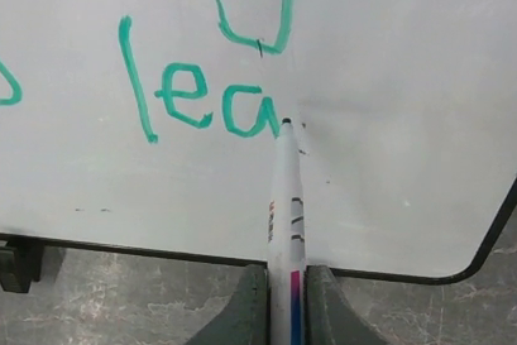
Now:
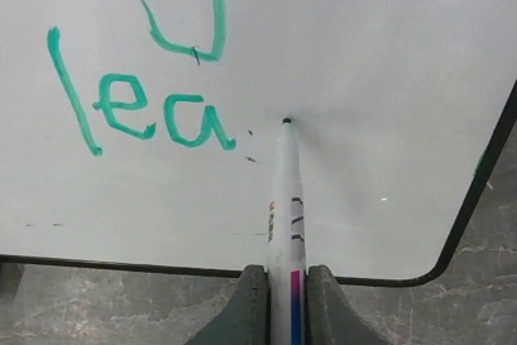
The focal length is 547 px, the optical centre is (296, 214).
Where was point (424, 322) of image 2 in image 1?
[453, 321]
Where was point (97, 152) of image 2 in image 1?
[153, 139]
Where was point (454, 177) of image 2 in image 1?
[498, 175]
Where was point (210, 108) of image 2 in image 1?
[267, 99]
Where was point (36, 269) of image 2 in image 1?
[77, 254]
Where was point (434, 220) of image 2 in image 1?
[474, 217]
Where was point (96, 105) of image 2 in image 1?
[158, 93]
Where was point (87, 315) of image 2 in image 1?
[125, 301]
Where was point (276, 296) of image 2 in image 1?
on the gripper
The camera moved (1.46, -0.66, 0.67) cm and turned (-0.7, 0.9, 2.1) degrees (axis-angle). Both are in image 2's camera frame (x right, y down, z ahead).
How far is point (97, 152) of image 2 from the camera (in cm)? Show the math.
Same point in image 1: (153, 139)
Lens distortion: small
With the camera's turn undone = (153, 139) rotated by (0.7, -0.9, -2.1) degrees = (141, 137)
Disparity in x = 141 − 97 = 44 px
Pixels from centre = 141 − 296 = -155 px
Depth = (focal length × move right − pixels from centre × move ahead) / disparity = (547 × 1.46 − (-155) × 0.67) / 44 = (798.62 − (-103.85)) / 44 = 902.47 / 44 = 20.5 cm
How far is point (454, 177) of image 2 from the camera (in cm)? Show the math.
Same point in image 1: (498, 175)
Lens distortion: small
With the camera's turn undone = (498, 175) rotated by (0.7, -0.9, -2.1) degrees = (487, 161)
Disparity in x = 487 − 454 = 33 px
Pixels from centre = 487 − 296 = 191 px
Depth = (focal length × move right − pixels from centre × move ahead) / disparity = (547 × 1.46 − 191 × 0.67) / 33 = (798.62 − 127.97) / 33 = 670.65 / 33 = 20.3 cm
